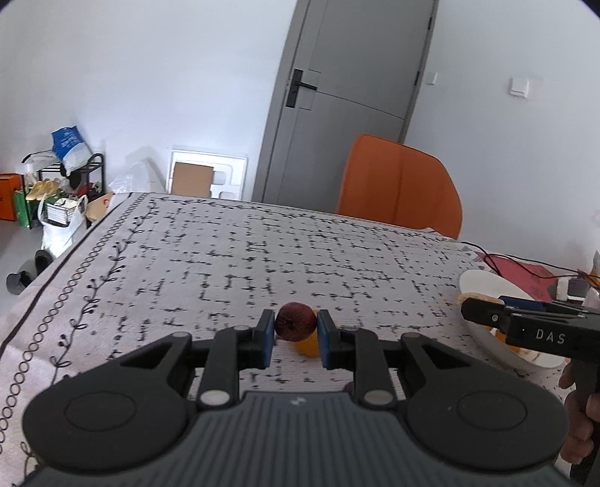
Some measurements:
Q: I want to know how far the rack at x=64, y=187 is from the camera. Use mm.
A: 1201 mm.
Q: I want to know how far the patterned tablecloth at x=225, y=254 is from the camera. Use mm.
A: 315 mm.
Q: I want to know how far the surface at x=367, y=225 is from the camera. Use mm.
A: 501 mm.
Q: I want to know how far the small dark red round fruit at x=296, y=321 is from the camera. Use mm.
A: 135 mm.
Q: I want to know how far the surface at x=296, y=383 is from the camera. Use mm.
A: 193 mm.
Q: I want to know how far the surface at x=179, y=159 is from the camera. Use mm.
A: 1453 mm.
Q: Where along the depth axis is the surface at x=139, y=78, counting from the camera (mm)?
A: 1173 mm.
